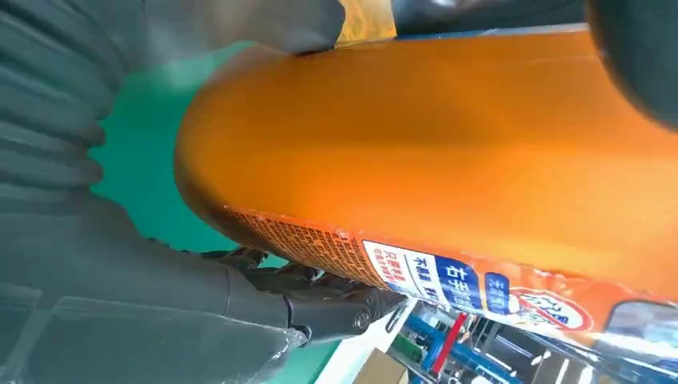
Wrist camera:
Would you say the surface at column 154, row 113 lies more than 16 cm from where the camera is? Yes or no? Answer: yes
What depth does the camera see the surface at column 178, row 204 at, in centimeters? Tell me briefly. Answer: Its depth is about 30.8 cm.
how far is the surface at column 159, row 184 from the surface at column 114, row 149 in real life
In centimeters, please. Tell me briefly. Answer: That's roughly 4.8 cm.
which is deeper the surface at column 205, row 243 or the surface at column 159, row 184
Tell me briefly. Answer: The farther one is the surface at column 205, row 243.
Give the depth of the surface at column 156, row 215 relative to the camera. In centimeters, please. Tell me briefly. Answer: That's 29.3 cm.
